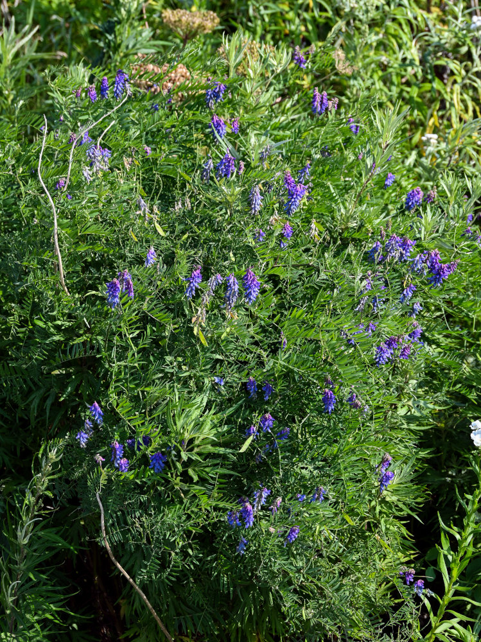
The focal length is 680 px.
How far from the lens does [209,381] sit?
2.28m

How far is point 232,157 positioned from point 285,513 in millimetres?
1309

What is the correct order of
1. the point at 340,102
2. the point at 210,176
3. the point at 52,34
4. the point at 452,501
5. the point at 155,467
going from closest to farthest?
the point at 155,467
the point at 210,176
the point at 452,501
the point at 340,102
the point at 52,34

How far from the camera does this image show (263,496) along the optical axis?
2.21 meters

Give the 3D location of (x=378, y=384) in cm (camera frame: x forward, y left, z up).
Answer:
(250, -51, -23)

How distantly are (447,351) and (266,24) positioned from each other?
2.90 m

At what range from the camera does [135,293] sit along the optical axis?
87.5 inches

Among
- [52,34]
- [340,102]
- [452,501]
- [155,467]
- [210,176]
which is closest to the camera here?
[155,467]

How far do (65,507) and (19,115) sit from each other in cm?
181

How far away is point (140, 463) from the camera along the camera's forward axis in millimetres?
2271

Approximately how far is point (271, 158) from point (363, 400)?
1072mm

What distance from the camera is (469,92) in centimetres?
489

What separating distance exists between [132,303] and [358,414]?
32.8 inches

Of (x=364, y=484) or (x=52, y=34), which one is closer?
(x=364, y=484)

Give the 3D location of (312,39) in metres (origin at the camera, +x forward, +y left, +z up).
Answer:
(4.69, -0.50, 1.94)

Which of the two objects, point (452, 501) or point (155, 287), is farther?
point (452, 501)

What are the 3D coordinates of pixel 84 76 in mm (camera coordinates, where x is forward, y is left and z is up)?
(3238, 743, 1167)

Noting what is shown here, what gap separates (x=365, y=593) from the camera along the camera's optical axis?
8.11 ft

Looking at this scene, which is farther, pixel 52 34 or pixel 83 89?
pixel 52 34

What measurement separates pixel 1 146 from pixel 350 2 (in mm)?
2789

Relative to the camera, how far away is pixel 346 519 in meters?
2.40

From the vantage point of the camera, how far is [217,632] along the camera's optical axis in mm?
2439

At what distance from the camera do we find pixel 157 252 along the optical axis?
243 centimetres
